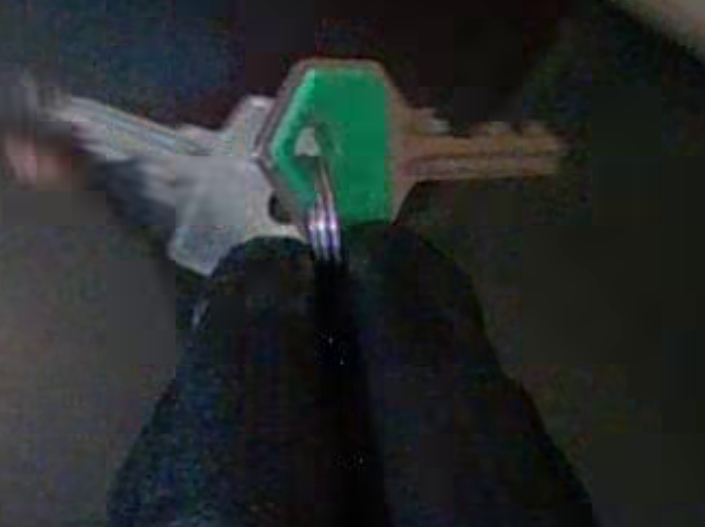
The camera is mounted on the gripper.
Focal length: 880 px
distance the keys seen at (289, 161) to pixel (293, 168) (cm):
0.1
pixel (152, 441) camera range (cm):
6.8
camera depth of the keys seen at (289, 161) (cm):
11.0
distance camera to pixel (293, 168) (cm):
11.0
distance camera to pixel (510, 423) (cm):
6.9
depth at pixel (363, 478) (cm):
6.8
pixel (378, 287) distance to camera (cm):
8.4
